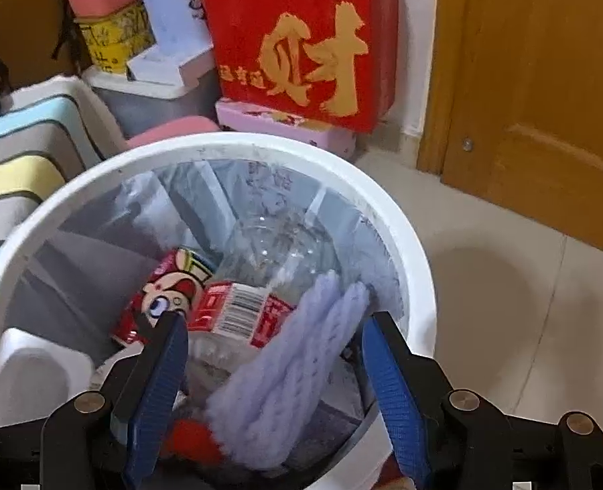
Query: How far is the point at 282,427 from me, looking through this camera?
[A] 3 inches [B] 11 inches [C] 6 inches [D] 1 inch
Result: C
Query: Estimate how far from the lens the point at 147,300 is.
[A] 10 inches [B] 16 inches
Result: A
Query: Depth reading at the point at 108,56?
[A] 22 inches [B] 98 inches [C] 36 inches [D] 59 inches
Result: C
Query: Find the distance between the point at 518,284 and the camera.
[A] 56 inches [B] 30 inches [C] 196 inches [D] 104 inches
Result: B
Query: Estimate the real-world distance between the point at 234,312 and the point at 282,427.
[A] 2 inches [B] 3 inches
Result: B
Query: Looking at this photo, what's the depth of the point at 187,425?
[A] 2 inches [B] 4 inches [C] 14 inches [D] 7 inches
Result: D
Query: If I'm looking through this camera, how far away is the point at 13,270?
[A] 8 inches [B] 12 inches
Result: A
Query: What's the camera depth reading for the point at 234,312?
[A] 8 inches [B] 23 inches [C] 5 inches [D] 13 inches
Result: A
